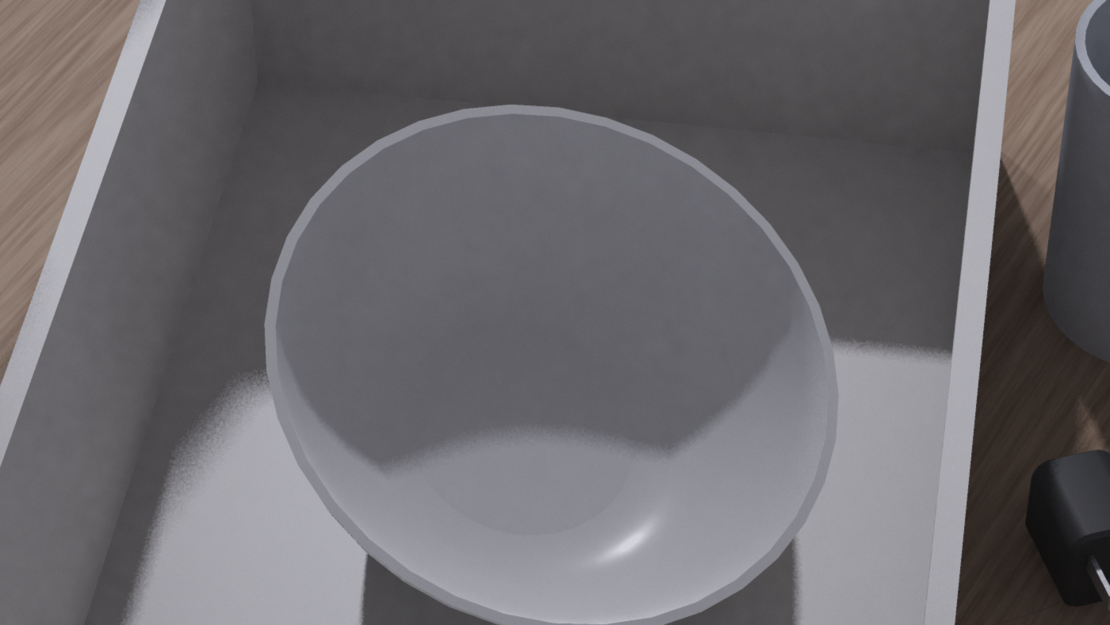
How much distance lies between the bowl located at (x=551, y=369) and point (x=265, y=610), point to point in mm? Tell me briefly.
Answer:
Just about 118 mm.
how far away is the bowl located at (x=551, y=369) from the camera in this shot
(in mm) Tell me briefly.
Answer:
It's 1020 mm away.
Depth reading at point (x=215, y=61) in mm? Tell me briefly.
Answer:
Point (x=215, y=61) sits about 1153 mm away.
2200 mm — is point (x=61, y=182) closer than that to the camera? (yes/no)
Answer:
yes
